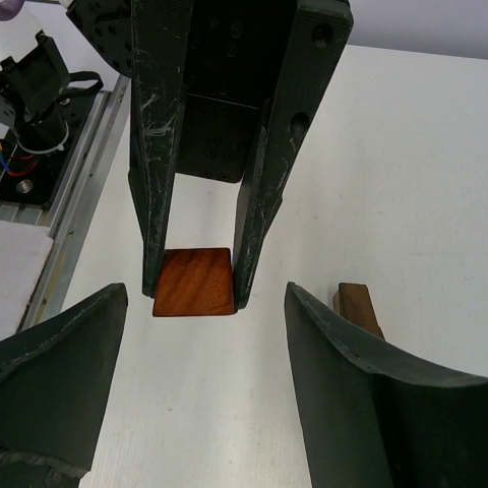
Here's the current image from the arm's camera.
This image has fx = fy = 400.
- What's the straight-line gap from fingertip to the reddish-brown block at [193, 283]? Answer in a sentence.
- Measured from the fingertips, the reddish-brown block at [193, 283] is 1.1 centimetres away.
